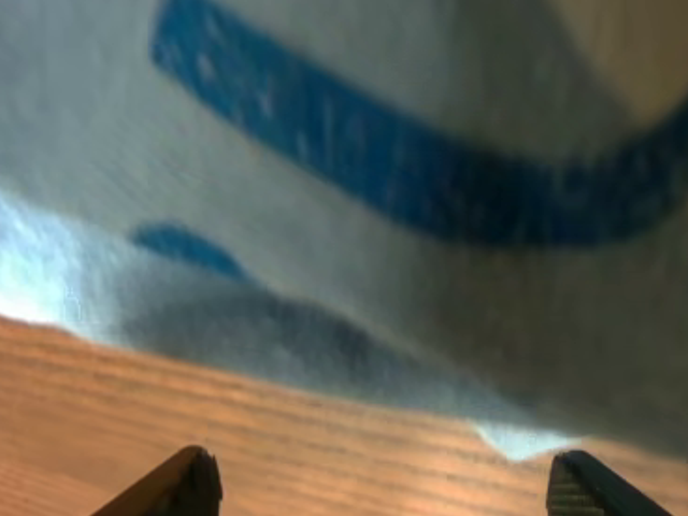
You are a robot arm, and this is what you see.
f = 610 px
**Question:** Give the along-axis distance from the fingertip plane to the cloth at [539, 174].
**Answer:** 2.1 cm

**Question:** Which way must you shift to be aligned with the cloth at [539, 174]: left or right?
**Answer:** right

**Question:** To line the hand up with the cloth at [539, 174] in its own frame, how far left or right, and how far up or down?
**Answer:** right 2.5 cm; up 4.3 cm

